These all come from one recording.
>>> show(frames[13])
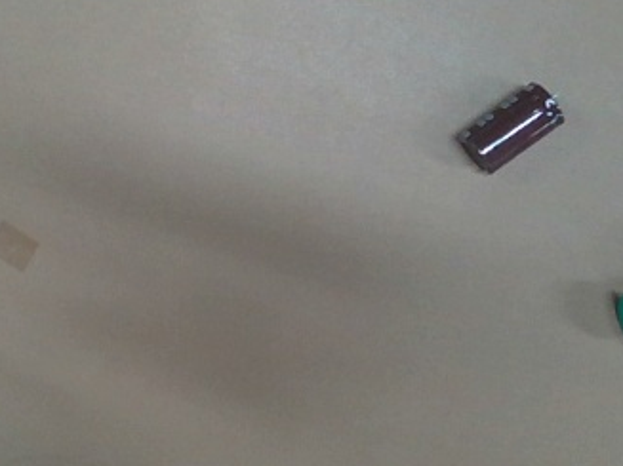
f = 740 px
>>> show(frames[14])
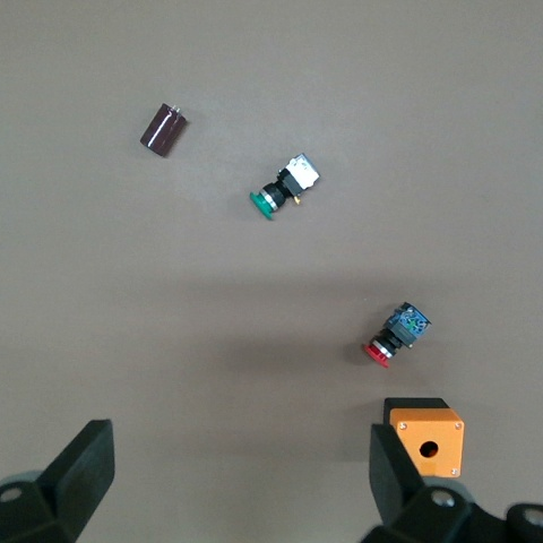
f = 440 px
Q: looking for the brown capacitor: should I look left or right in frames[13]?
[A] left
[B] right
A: [B]
